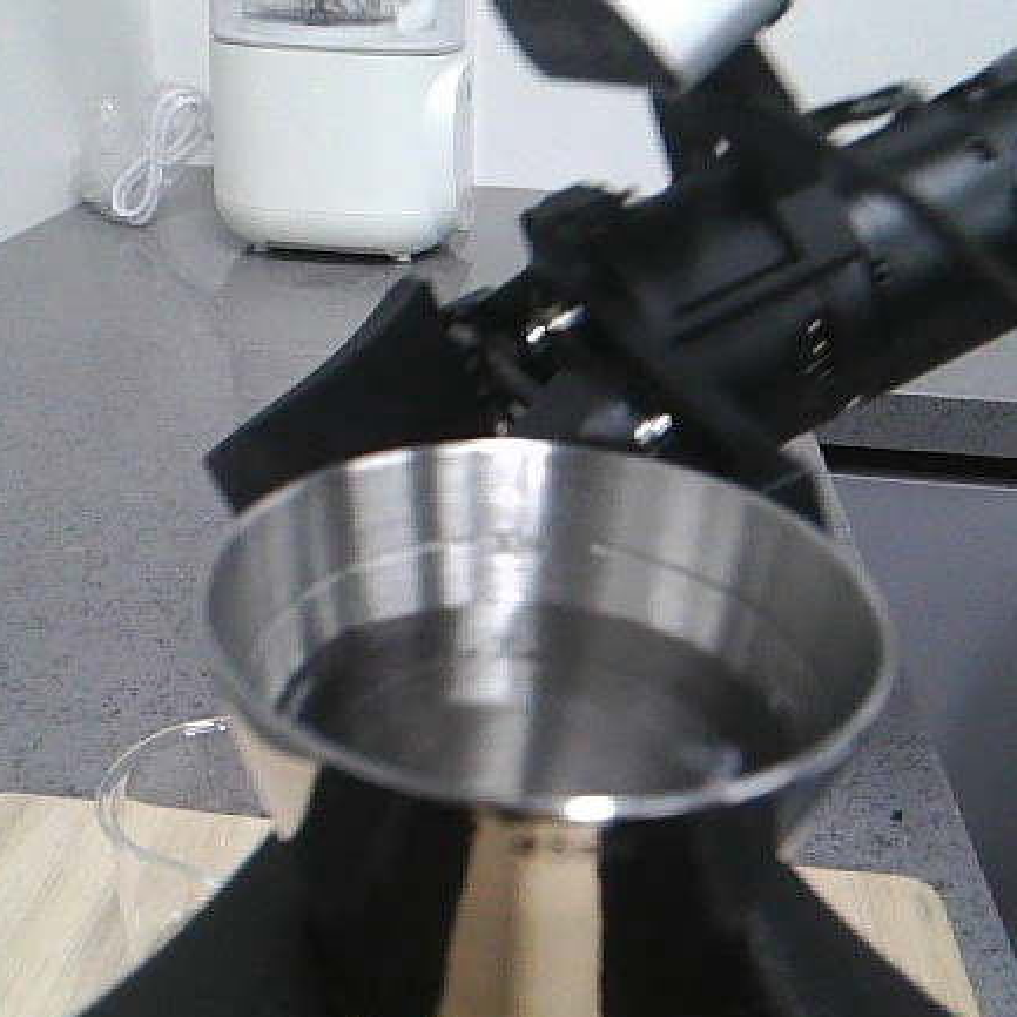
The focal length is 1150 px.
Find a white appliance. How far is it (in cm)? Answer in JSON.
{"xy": [339, 132], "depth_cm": 84.4}
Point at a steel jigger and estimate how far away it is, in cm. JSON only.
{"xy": [548, 635], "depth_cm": 11.2}
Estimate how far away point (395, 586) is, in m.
0.107
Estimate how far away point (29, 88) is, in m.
0.898
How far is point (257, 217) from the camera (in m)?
0.880
